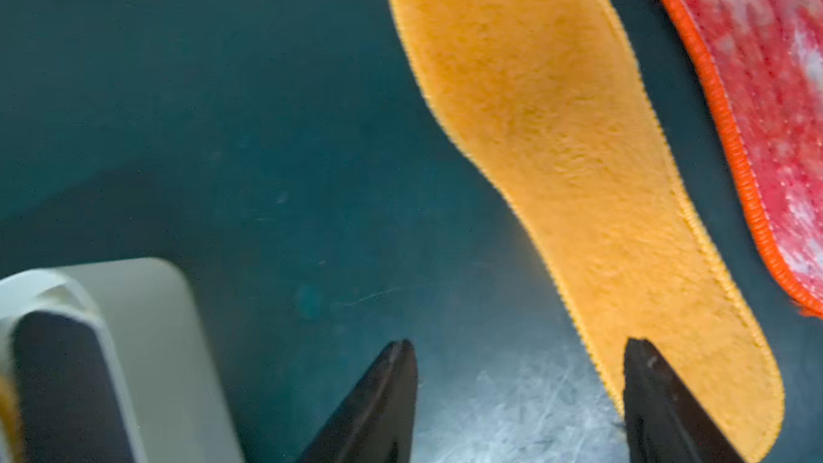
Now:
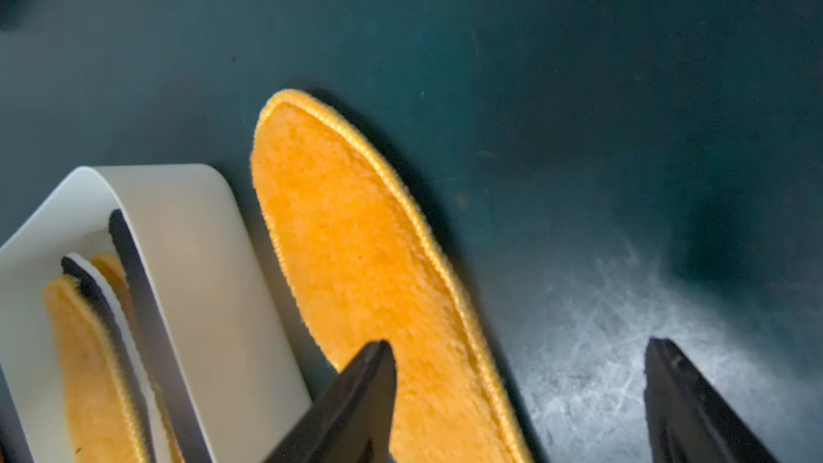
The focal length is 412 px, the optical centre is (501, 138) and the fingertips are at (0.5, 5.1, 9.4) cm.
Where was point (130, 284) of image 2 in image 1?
[22, 398]
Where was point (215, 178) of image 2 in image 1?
[175, 277]
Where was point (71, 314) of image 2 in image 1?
out of view
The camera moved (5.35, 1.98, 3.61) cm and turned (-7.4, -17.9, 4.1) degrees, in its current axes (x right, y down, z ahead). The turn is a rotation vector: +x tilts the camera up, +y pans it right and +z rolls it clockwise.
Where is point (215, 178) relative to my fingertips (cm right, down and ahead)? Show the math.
In image 1: (175, 277)
Lens distortion: small
Corrected for the turn = (175, 277) rotated by (7.4, 17.9, -4.1) degrees = (360, 217)
Shift in x = 360 − 215 = 145 px
Pixels from centre = 360 − 501 = -141 px
Depth = (focal length × move right − pixels from centre × move ahead) ÷ shift = (412 × 5.35 − (-141) × 3.61) ÷ 145 = (2204.2 − (-509.01)) ÷ 145 = 2713.21 ÷ 145 = 18.7 cm
Right of the camera = (x − centre x) × depth ÷ focal length = (215 − 501) × 18.7 ÷ 412 = -13.0 cm
Down from the camera = (y − centre y) × depth ÷ focal length = (178 − 138) × 18.7 ÷ 412 = 1.8 cm
Offset = (right, down, depth) − fingertips = (-13.0, 1.8, 18.7) − (0.5, 5.1, 9.4) = (-13.5, -3.3, 9.3) cm
If I closed now, would that point be between the fingertips? no
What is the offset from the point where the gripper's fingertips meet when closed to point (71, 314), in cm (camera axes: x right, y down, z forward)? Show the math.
In image 1: out of view, so can't triangulate
Estimated depth ≈ 21.0 cm
Right of the camera ≈ -22.0 cm
Down from the camera ≈ 8.4 cm
Offset = (right, down, depth) − fingertips = (-22.0, 8.4, 21.0) − (0.5, 5.1, 9.4) = (-22.5, 3.3, 11.6) cm
If I closed now, would that point be between the fingertips? no
